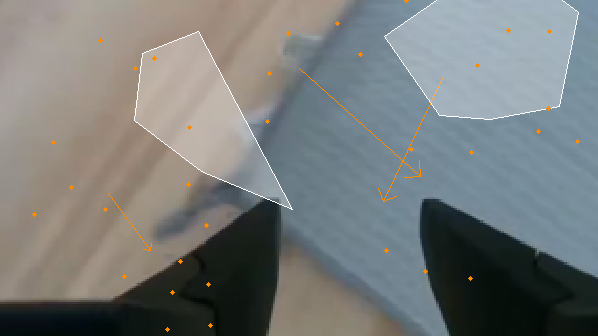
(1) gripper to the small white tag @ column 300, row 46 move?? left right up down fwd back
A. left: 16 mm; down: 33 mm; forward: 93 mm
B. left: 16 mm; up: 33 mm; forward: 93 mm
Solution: B.
